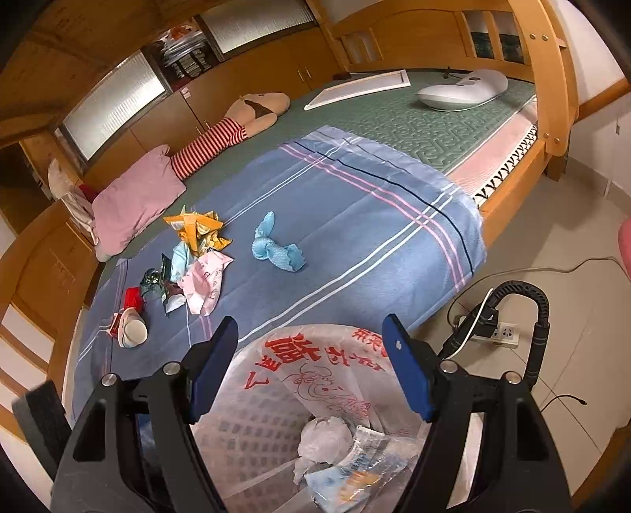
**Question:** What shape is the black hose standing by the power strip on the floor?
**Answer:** It bends over in a hook, like an upside-down U.

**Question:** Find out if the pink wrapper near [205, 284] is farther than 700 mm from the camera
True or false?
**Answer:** false

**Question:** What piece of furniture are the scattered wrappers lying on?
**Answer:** bed

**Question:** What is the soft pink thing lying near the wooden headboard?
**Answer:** a pillow

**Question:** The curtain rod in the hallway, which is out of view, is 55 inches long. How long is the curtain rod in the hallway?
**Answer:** 55 inches

